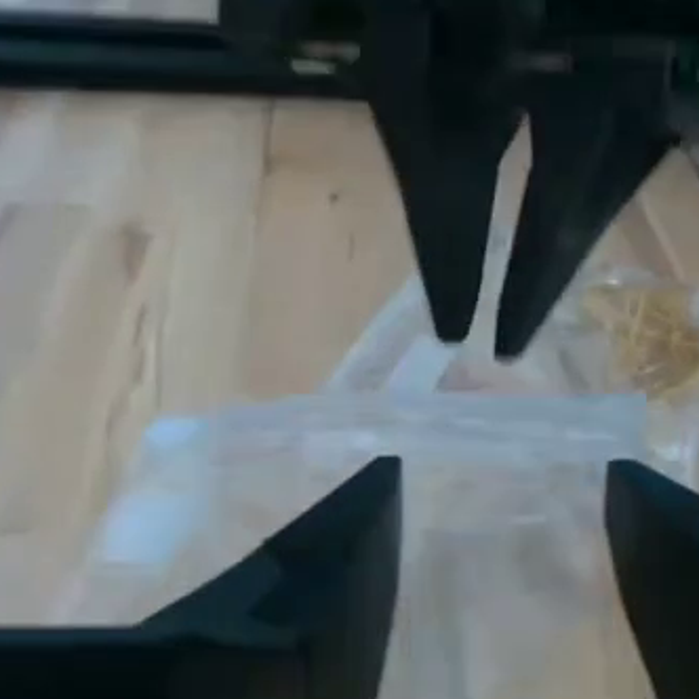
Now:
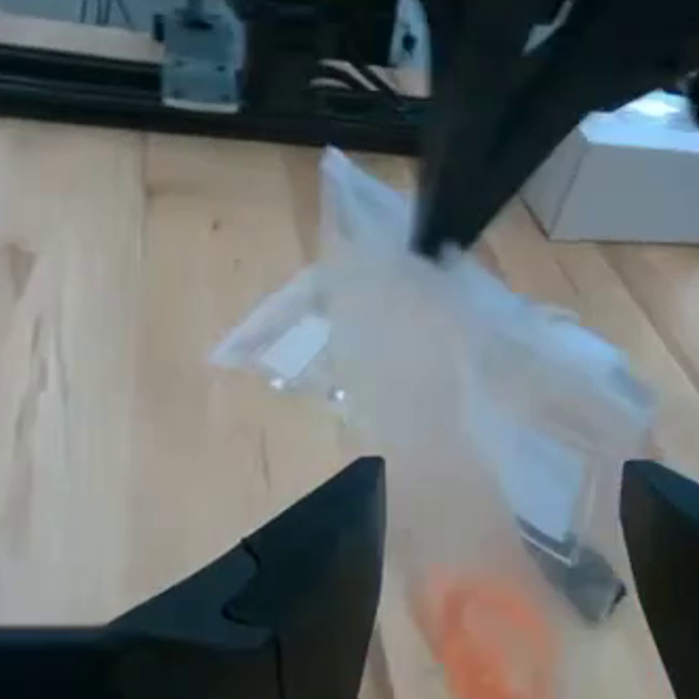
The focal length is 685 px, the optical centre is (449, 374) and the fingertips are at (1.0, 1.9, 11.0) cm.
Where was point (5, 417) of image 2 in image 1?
[100, 415]
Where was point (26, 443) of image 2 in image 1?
[114, 442]
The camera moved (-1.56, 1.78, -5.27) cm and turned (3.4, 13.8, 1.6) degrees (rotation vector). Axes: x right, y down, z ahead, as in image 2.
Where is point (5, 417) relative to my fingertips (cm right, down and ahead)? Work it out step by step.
Match in image 1: (100, 415)
Lens distortion: small
With the camera's turn undone = (100, 415) rotated by (-3.4, -13.8, -1.6) degrees = (-143, 481)
Disparity in x = -143 − 5 = -148 px
Pixels from centre = -143 − 449 = -592 px
Depth = (focal length × move right − pixels from centre × move ahead) / disparity = (685 × (-1.56) − (-592) × (-5.27)) / (-148) = (-1068.6 − 3119.84) / (-148) = -4188.44 / (-148) = 28.3 cm
Right of the camera ≈ -18.6 cm
Down from the camera ≈ 1.8 cm
Offset = (right, down, depth) − fingertips = (-18.6, 1.8, 28.3) − (1.0, 1.9, 11.0) = (-19.6, -0.1, 17.3) cm
Would the fingertips close on that exact spot? no
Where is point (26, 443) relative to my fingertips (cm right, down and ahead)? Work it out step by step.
Match in image 1: (114, 442)
Lens distortion: small
With the camera's turn undone = (114, 442) rotated by (-3.4, -13.8, -1.6) degrees = (-124, 512)
Disparity in x = -124 − 26 = -150 px
Pixels from centre = -124 − 449 = -573 px
Depth = (focal length × move right − pixels from centre × move ahead) / disparity = (685 × (-1.56) − (-573) × (-5.27)) / (-150) = (-1068.6 − 3019.71) / (-150) = -4088.31 / (-150) = 27.3 cm
Right of the camera ≈ -17.1 cm
Down from the camera ≈ 2.8 cm
Offset = (right, down, depth) − fingertips = (-17.1, 2.8, 27.3) − (1.0, 1.9, 11.0) = (-18.1, 0.9, 16.3) cm
Would the fingertips close on that exact spot? no
